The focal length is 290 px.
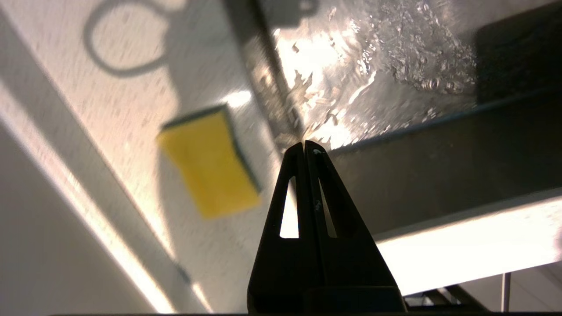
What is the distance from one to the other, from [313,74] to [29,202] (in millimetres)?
389

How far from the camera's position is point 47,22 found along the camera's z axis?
0.219 metres

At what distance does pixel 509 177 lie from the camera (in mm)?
337

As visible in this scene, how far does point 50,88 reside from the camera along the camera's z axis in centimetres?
23.0

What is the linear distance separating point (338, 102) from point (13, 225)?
1.393 feet

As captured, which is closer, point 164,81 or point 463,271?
point 164,81

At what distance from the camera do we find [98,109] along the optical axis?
24.5 cm

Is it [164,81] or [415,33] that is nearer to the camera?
[164,81]

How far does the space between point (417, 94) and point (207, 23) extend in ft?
1.220

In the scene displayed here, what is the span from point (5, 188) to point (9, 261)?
0.059 m

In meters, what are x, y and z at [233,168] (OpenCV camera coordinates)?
(-0.044, 0.006, 0.252)

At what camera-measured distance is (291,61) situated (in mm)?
457

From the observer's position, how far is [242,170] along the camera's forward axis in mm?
253

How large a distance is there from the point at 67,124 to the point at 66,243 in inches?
4.60

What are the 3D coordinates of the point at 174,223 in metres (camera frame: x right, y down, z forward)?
(-0.115, 0.065, 0.302)

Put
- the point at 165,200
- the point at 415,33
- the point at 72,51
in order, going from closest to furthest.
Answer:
1. the point at 72,51
2. the point at 165,200
3. the point at 415,33

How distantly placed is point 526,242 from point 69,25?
500mm

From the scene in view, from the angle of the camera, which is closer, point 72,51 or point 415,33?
point 72,51

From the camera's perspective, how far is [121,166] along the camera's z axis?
0.886 ft

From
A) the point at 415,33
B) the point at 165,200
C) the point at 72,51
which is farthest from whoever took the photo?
the point at 415,33

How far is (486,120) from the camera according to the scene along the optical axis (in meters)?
0.445

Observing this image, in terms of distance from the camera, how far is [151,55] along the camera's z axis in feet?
0.749

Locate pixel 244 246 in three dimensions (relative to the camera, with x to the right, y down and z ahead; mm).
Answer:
(-43, 95, 320)
